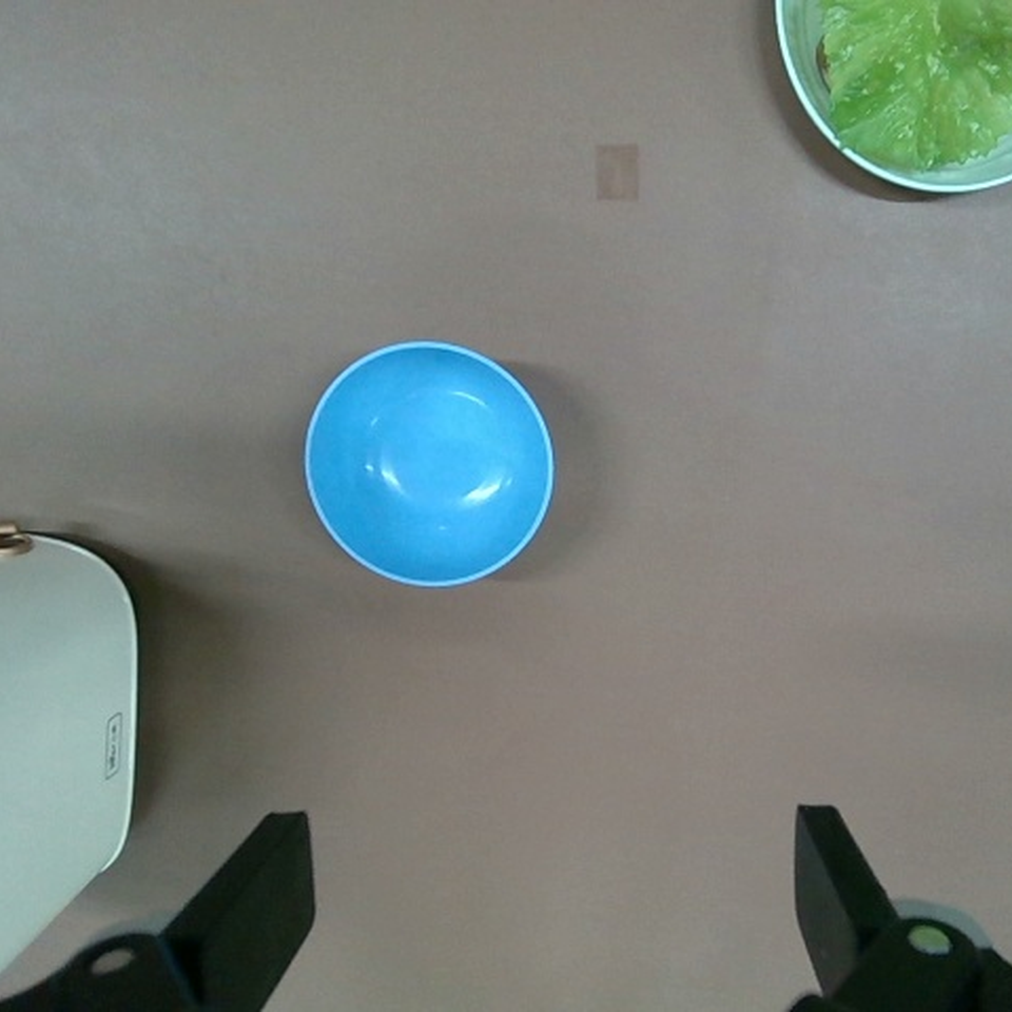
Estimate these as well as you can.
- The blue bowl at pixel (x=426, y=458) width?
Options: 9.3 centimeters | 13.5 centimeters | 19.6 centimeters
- 13.5 centimeters
